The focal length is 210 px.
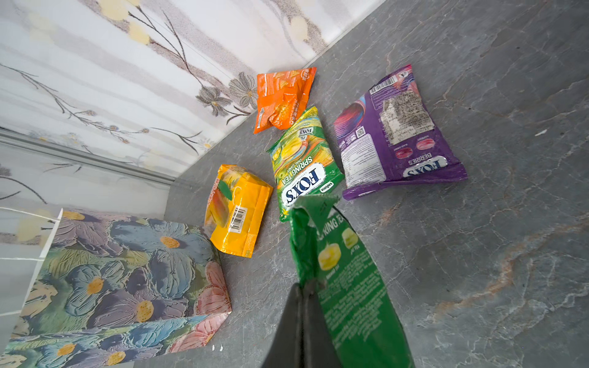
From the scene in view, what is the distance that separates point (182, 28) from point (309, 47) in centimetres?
26.6

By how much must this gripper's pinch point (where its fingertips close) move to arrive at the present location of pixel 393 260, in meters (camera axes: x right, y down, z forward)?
(0.110, 0.038, 0.147)

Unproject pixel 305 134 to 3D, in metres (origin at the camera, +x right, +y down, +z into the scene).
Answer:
(0.011, -0.072, 0.360)

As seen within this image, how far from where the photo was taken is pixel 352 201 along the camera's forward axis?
300 mm

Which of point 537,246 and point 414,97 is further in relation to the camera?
point 414,97

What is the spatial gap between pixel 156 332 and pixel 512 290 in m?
0.478

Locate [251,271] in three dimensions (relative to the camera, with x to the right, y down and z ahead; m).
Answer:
(-0.093, 0.167, 0.402)

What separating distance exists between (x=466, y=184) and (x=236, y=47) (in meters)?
0.486

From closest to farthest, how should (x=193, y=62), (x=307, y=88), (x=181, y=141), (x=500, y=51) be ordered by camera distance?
(x=500, y=51)
(x=307, y=88)
(x=193, y=62)
(x=181, y=141)

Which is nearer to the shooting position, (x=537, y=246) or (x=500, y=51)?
(x=537, y=246)

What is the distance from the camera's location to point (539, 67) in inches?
8.01

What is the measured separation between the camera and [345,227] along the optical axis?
114mm

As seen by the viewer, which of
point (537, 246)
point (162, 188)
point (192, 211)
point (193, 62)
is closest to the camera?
point (537, 246)

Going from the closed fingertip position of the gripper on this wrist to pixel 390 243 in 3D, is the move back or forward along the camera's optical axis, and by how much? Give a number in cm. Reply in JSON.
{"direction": "forward", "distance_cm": 15.5}

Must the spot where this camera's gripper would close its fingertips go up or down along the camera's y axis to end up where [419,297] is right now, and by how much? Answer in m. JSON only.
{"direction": "down", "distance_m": 0.065}

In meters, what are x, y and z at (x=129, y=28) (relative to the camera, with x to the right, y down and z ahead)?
(-0.343, -0.282, 0.416)

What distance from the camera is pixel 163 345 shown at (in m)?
0.370

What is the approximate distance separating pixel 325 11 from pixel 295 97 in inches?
6.73

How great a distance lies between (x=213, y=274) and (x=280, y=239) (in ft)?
0.572

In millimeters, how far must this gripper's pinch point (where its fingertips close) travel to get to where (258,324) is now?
323

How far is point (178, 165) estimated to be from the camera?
0.834 m

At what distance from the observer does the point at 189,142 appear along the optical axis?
0.722 metres

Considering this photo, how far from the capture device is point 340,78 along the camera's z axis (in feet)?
1.266

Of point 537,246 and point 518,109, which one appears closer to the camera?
point 537,246

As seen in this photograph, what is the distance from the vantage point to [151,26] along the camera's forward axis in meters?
0.416

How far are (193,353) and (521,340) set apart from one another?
552 mm

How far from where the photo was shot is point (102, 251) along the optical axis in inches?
12.72
